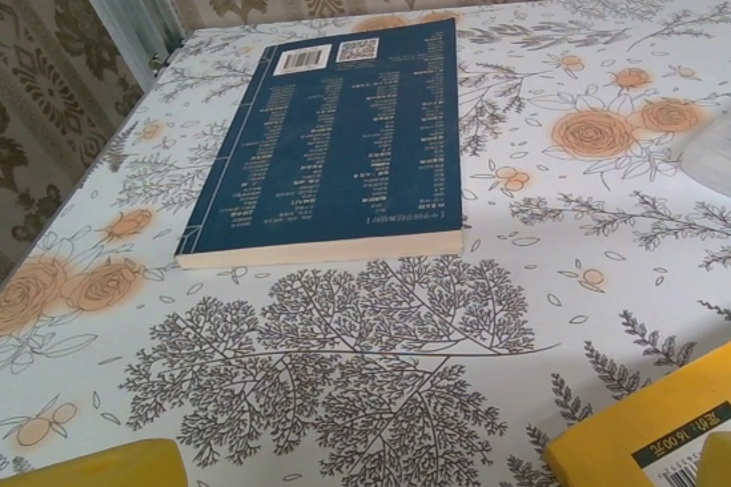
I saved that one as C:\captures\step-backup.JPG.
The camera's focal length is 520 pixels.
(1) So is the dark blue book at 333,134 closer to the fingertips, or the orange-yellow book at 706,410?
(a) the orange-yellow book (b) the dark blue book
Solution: a
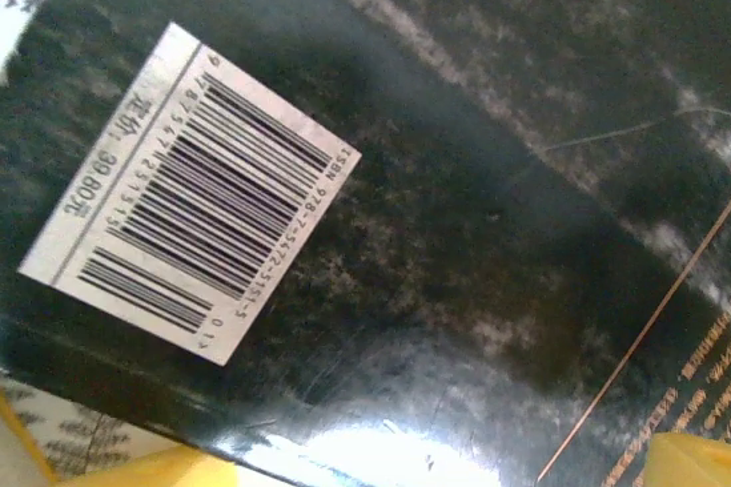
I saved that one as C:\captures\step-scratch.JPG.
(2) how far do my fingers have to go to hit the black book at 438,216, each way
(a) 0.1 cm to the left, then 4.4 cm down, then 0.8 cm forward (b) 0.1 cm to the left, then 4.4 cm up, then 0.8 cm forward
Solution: b
